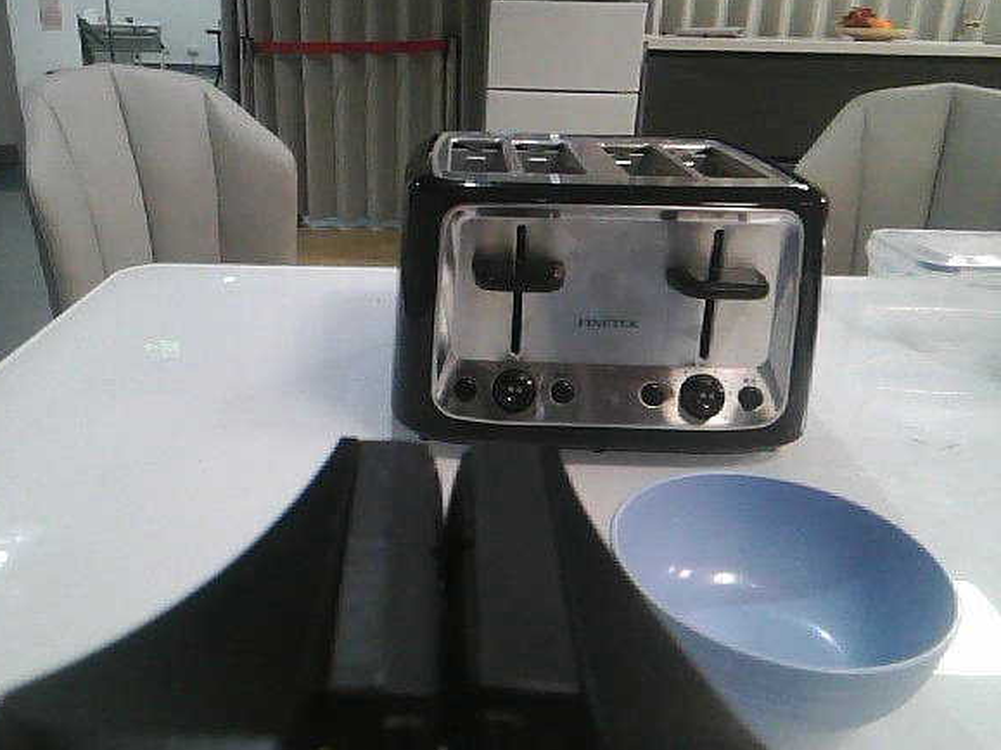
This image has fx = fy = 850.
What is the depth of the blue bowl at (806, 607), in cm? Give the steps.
Physical span ≈ 13.0 cm
Edge pixels: (705, 474), (893, 709)
Span in the image = √((893 − 705)² + (709 − 474)²) = 301 px
Distance from the camera = focal length × physical span / span in the image = 850 × 13.0 / 301 = 36.7 cm
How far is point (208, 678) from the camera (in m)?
0.066
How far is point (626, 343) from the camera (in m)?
0.516
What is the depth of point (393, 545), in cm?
9.2
